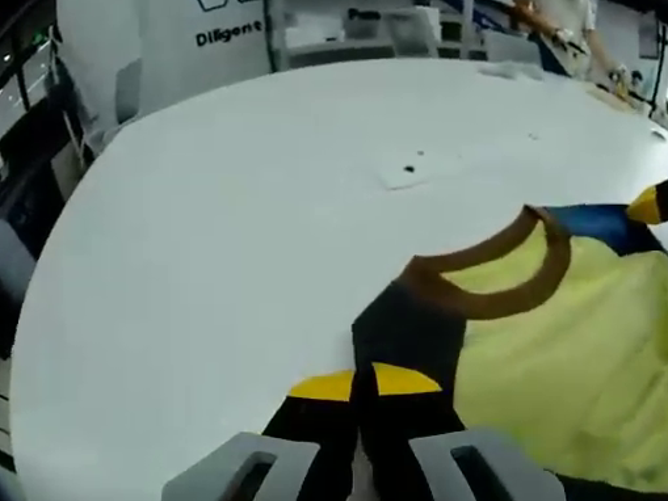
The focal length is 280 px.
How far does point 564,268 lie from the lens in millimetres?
142

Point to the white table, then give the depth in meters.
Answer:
(223, 252), 0.192 meters

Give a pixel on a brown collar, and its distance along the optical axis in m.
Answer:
[498, 300], 0.138 m

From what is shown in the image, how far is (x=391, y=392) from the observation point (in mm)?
84

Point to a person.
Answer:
[558,4]

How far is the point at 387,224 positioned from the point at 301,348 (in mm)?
105

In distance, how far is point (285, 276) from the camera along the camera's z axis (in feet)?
0.57

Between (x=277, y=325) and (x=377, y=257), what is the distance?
0.07 m

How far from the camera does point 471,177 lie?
0.23 metres

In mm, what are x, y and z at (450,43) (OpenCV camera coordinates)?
(879, -1626, 1600)

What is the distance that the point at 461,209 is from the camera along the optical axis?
7.88 inches

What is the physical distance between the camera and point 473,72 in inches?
22.85

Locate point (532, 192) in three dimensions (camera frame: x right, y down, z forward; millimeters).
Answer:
(185, -54, 209)

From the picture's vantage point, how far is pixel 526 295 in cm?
13.6

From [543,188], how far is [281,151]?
0.913 feet

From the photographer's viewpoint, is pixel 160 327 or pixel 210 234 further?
pixel 210 234

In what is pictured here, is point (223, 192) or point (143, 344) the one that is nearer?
point (143, 344)

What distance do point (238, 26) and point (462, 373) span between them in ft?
7.97

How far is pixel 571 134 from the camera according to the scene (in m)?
0.31

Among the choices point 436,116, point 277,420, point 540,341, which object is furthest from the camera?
point 436,116
